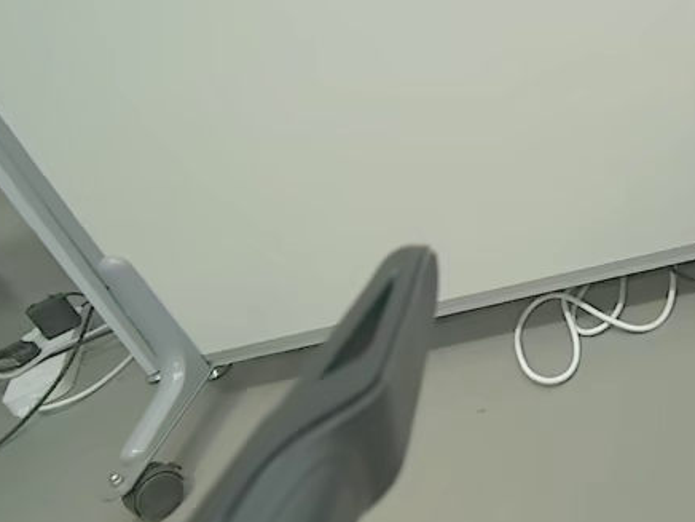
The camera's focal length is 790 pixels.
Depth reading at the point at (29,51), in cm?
88.3
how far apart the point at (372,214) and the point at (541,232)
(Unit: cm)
18.3
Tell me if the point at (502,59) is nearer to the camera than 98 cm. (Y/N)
Y
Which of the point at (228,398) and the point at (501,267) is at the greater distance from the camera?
point at (228,398)
